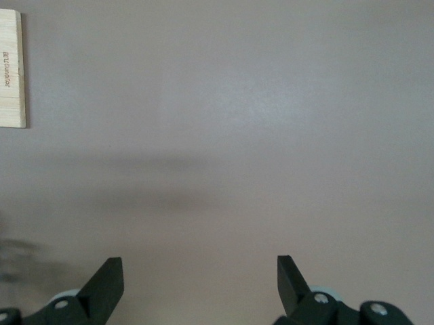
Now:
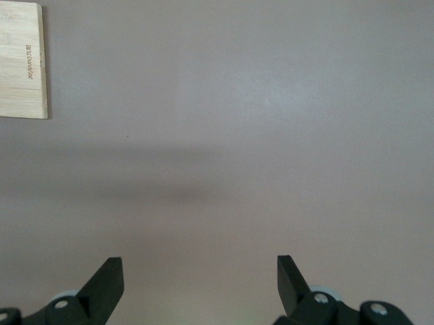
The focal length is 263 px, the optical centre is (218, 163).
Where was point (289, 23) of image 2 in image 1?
[271, 34]
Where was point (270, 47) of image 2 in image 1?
[253, 57]
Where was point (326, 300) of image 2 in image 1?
on the gripper
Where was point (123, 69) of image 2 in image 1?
[105, 78]
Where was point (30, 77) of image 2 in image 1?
[7, 85]
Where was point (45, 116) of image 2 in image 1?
[23, 125]
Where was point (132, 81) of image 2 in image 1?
[115, 90]
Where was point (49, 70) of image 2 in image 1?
[28, 78]
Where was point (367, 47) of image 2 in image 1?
[346, 58]
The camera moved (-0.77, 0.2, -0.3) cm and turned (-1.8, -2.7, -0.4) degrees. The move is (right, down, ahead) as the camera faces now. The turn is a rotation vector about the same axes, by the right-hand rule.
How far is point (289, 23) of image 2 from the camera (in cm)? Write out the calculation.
Same point in image 1: (271, 34)
Lens distortion: small
Corrected for the turn = (271, 34) rotated by (1.8, 2.7, 0.4) degrees = (286, 23)
Shift in x = 286 − 289 = -3 px, too small to triangulate
Estimated depth ≈ 54.6 cm
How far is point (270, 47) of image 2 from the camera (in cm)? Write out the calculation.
Same point in image 1: (253, 57)
Lens distortion: small
Corrected for the turn = (253, 57) rotated by (1.8, 2.7, 0.4) degrees = (267, 47)
Shift in x = 267 − 270 = -3 px, too small to triangulate
Estimated depth ≈ 55.6 cm
